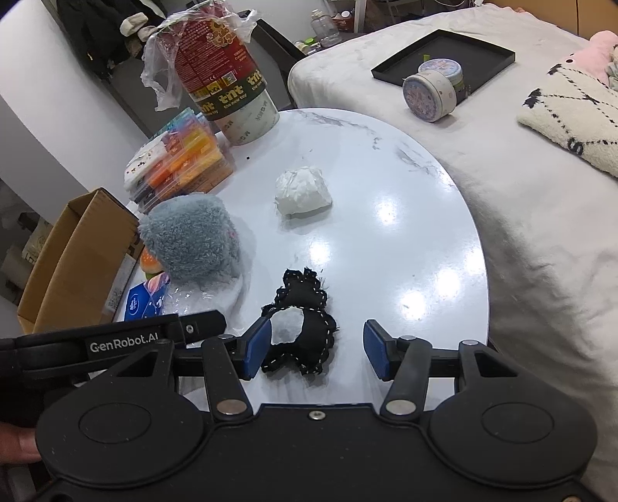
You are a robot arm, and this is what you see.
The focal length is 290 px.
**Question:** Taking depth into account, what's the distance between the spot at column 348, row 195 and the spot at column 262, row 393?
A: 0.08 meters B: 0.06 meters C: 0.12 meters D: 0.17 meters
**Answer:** D

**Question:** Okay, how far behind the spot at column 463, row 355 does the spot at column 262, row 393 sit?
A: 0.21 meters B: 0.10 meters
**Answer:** B

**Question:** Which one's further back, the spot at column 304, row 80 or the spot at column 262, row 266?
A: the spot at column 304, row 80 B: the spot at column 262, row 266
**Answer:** A

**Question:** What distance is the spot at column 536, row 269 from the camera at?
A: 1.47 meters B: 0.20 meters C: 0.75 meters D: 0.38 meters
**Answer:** D

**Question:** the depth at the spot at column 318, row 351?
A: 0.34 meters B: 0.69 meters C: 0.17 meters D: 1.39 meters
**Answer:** C

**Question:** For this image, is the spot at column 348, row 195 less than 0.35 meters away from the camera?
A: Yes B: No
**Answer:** A

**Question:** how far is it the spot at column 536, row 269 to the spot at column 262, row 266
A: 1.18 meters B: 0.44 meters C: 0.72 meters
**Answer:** B

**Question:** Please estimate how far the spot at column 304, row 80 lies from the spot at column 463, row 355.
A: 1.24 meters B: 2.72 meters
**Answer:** A

